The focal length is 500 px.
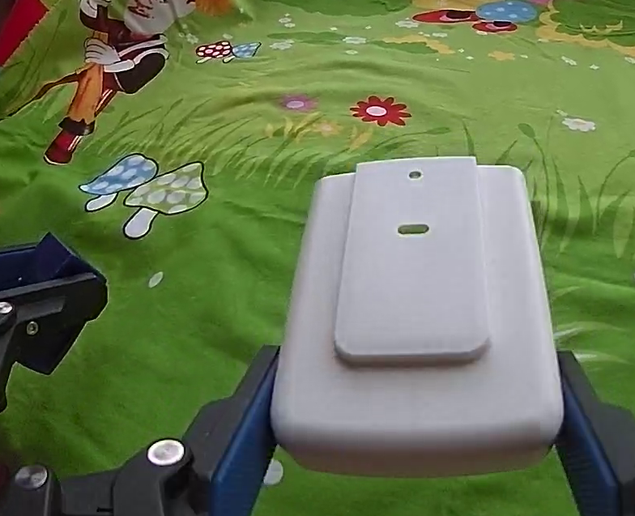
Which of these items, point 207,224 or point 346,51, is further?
point 346,51

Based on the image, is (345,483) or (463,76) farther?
(463,76)

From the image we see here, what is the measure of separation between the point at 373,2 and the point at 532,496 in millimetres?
444

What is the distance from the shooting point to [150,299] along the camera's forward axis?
0.229 metres

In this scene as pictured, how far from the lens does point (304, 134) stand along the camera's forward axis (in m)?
0.301

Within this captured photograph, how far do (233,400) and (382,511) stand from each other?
0.272 feet

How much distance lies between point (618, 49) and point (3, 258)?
44.2cm

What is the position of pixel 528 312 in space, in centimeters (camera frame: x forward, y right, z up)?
(9.9, 4.5, -1.2)

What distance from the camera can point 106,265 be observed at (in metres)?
0.251

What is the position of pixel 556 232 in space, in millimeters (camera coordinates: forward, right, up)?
(213, 111, 11)

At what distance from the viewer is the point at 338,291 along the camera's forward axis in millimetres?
115

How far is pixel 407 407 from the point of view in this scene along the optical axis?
0.307 ft

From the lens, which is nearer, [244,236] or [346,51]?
[244,236]

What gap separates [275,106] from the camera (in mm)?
328

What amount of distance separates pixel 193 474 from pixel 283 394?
29 millimetres

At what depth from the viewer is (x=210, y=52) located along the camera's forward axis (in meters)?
0.419

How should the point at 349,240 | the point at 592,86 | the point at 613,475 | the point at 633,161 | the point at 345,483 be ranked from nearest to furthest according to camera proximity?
the point at 613,475, the point at 349,240, the point at 345,483, the point at 633,161, the point at 592,86

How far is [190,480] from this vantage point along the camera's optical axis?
7.9cm

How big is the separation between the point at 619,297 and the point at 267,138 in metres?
0.219

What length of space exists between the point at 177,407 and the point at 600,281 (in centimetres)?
18.5

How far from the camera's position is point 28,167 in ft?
1.064

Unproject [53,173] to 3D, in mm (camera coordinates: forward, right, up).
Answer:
(312, -188, 54)

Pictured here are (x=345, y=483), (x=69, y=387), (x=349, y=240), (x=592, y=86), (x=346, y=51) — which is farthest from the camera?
(x=346, y=51)
